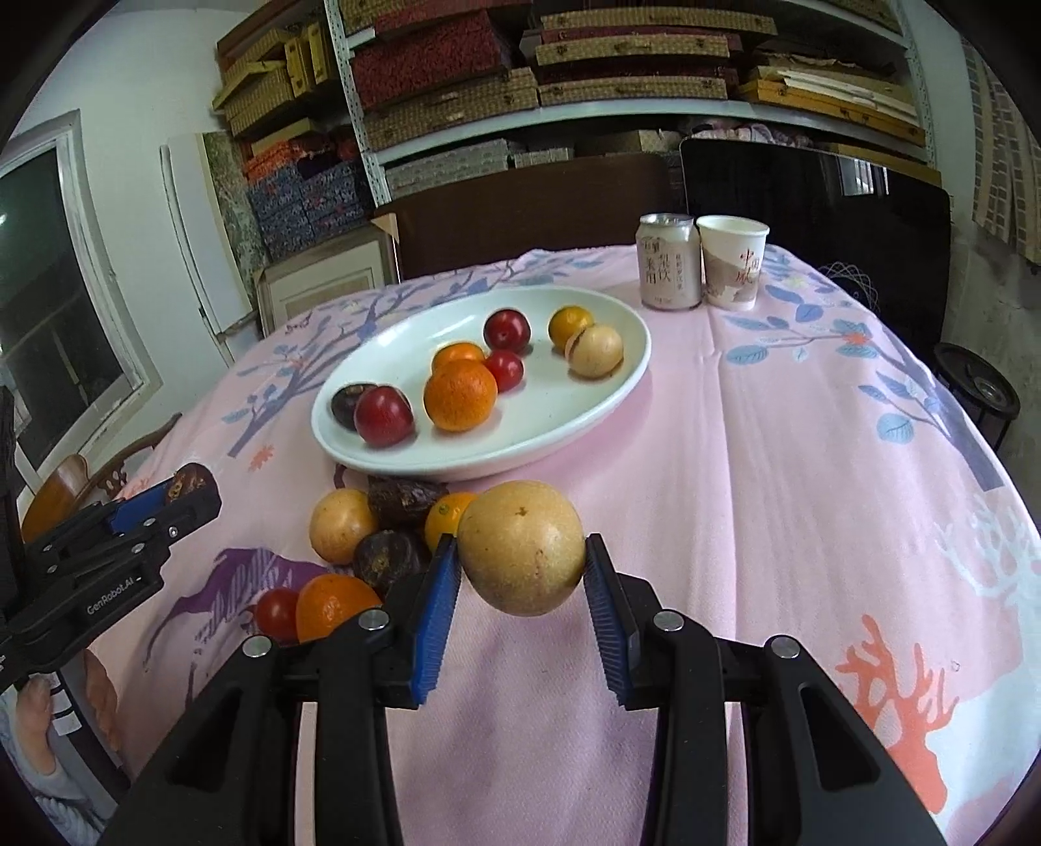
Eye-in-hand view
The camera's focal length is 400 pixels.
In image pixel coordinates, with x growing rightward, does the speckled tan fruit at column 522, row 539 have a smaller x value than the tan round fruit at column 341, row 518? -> no
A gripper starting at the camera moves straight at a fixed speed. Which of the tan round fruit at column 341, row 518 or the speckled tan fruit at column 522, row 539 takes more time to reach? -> the tan round fruit
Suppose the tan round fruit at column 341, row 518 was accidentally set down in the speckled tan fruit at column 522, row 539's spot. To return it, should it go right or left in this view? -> left
